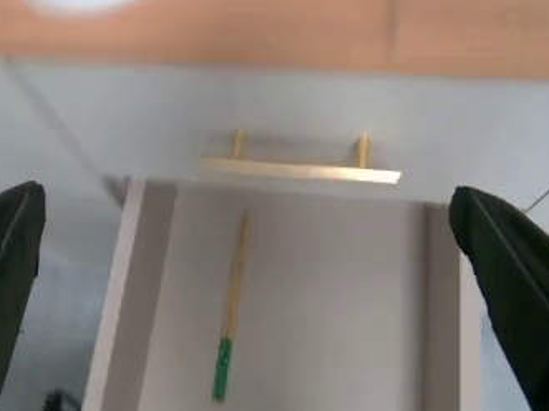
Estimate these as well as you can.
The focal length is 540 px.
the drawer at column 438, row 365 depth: 58.8 centimeters
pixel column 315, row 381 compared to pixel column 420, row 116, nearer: pixel column 420, row 116
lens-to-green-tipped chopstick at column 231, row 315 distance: 64.7 centimeters
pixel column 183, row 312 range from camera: 65.1 centimeters
